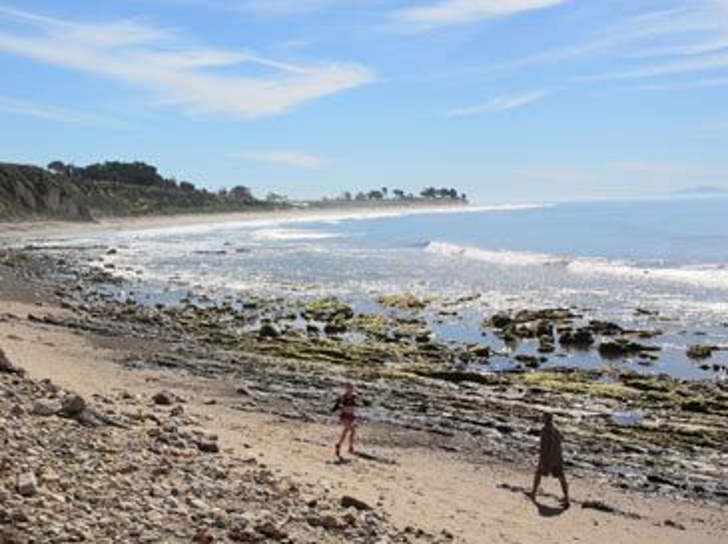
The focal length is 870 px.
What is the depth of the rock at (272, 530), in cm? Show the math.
Edge pixels: (259, 522), (283, 539)
True span ≈ 31.8 cm
Span in pixels = √((283 - 259)² + (539 - 522)²) = 29 px
Distance = focal length × true span / span in pixels = 870 × 31.8 / 29 = 954.0 cm
